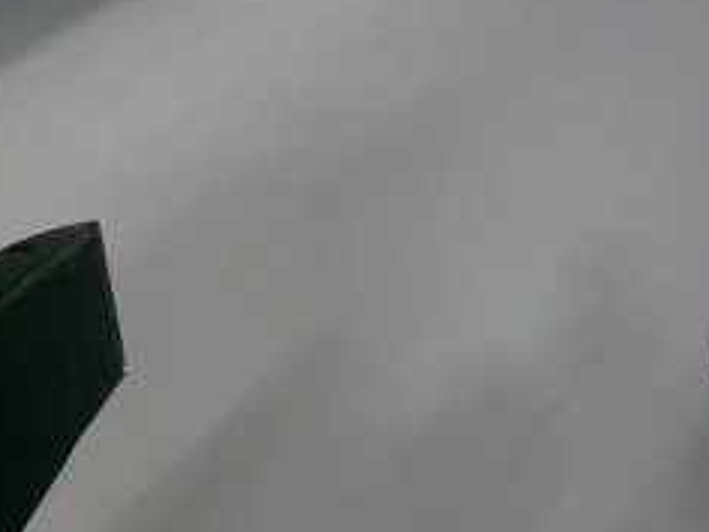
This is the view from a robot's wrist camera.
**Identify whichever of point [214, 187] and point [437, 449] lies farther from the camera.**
point [214, 187]

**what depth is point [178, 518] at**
119 millimeters

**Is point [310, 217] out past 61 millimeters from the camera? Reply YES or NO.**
YES

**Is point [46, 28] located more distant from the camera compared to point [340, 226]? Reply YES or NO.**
YES

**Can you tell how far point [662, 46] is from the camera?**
170 millimeters

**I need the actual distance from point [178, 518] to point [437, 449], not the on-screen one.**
49 millimeters

